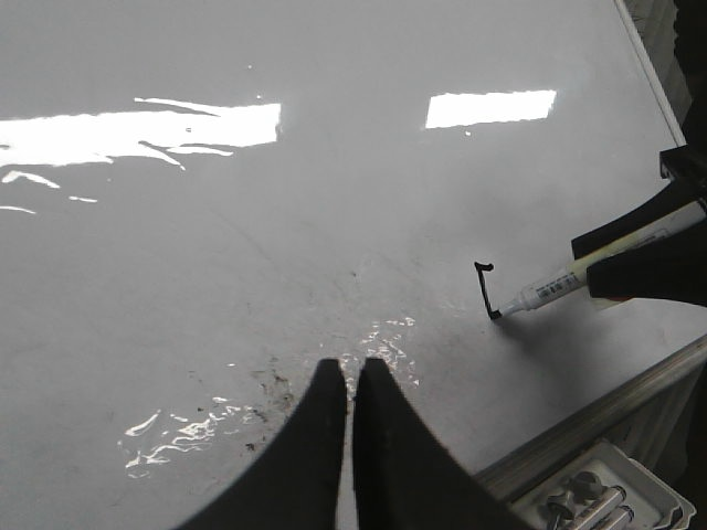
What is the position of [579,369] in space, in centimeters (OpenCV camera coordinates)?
(16.0, 9.0, 39.0)

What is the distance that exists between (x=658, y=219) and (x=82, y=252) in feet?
0.982

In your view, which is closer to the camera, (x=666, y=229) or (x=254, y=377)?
(x=254, y=377)

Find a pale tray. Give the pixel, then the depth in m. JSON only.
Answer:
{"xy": [652, 490], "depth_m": 0.519}

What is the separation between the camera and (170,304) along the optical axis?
24.6 centimetres

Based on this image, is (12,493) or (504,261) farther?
(504,261)

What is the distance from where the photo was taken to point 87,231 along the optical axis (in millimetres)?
234

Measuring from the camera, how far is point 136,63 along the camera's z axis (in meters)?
0.266

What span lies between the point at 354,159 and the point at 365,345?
111 millimetres

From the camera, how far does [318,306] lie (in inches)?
11.35

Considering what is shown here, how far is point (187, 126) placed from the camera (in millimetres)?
272

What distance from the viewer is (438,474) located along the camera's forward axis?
7.2 centimetres

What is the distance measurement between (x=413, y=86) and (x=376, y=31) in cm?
4.4

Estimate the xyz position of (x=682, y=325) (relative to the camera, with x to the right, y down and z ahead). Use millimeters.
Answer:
(285, 72, 479)

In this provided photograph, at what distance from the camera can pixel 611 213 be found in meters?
0.466

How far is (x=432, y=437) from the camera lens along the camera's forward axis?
8.3cm

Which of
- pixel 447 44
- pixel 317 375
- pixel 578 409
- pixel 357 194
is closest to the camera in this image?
pixel 317 375

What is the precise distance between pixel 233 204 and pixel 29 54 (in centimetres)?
10.8
